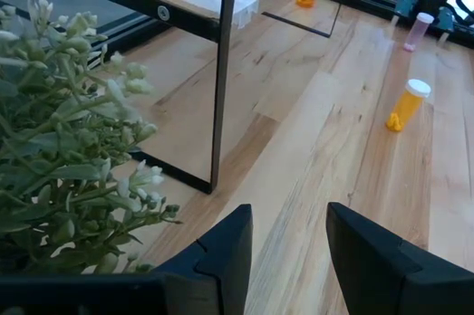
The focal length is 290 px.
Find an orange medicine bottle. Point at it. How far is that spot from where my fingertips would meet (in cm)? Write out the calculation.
Where the fingertips would meet: at (289, 217), depth ≈ 11.0 cm
Orange medicine bottle: at (417, 91), depth ≈ 32.3 cm
Forward = object depth − fingertip depth = 32.3 − 11.0 = 21.3 cm
Right of the fingertips ≈ 16.2 cm
Down from the fingertips ≈ -10.1 cm
Distance = √(forward² + right² + down²) = √(21.3² + 16.2² + (-10.1)²) = 28.6 cm
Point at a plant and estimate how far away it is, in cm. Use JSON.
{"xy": [56, 126], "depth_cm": 9.7}
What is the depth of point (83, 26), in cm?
10.9
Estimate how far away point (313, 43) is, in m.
0.50
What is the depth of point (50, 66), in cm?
10.0
